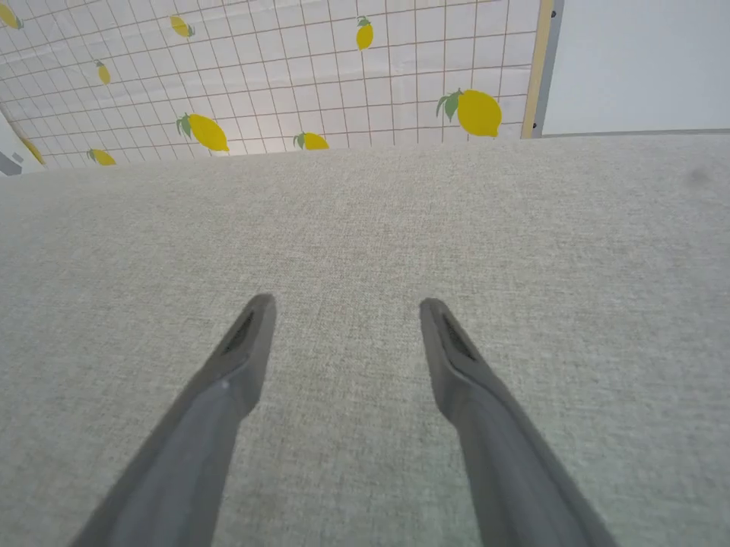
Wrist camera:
Give me the direct distance from the white panel near (682, 60) to the lemon-printed grid sheet near (302, 69).
30.3 in.
Say the depth of the white panel near (682, 60).
30.8 in.
How far is the lemon-printed grid sheet near (302, 69) from me, looking through this camera?
28.5 in.
